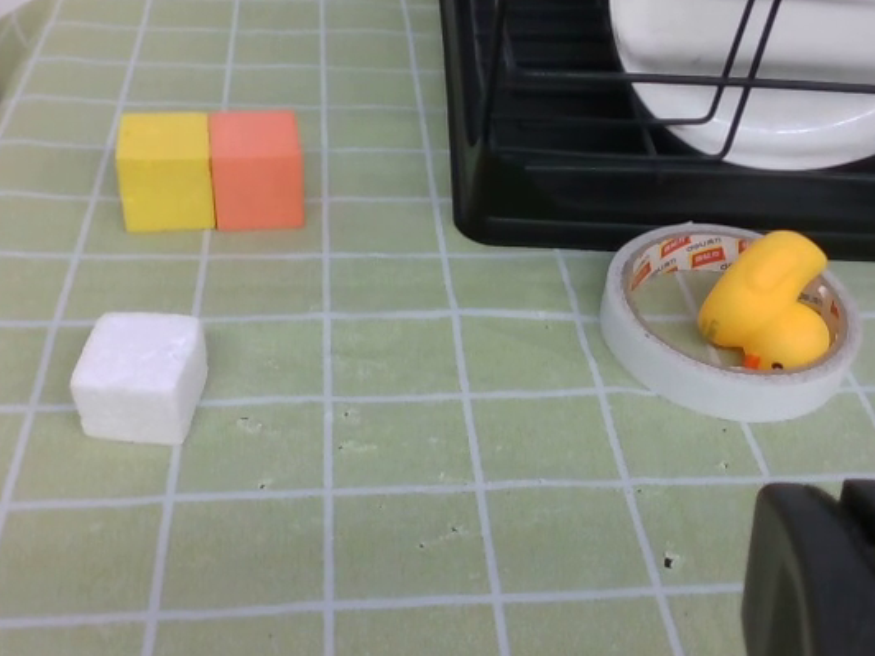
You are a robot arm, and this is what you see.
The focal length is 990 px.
How wide is the white foam cube where the fingers would close on it? Use cm. Tell me briefly.
Answer:
Something like 4 centimetres.
How much distance separates the camera from the white foam cube? Use cm. Tell me briefly.
Answer:
It's about 33 centimetres away.
